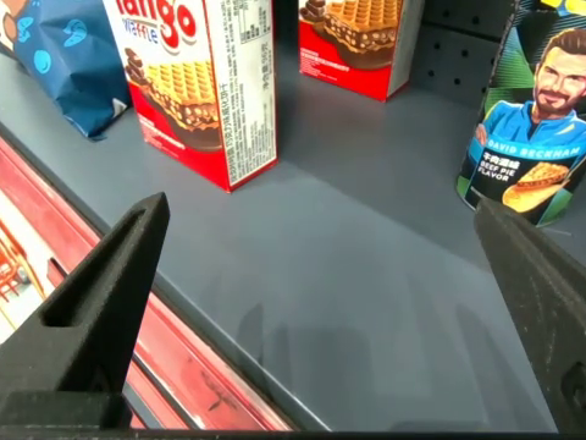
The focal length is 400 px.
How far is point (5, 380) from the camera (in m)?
0.07
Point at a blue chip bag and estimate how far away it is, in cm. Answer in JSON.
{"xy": [51, 32], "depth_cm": 30.6}
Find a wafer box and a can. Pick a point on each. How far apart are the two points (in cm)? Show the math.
Wafer box: at (195, 43), depth ~ 23.0 cm
Can: at (584, 47), depth ~ 19.0 cm
Difference across the image ~ 19.5 cm
Depth difference = 23.0 - 19.0 = 4.0 cm
Straight-line distance = sqrt(difference across the image**2 + depth difference**2) = sqrt(19.5**2 + 4.0**2) = 19.9 cm
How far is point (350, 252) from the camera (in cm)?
24.9
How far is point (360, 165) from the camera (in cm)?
30.7
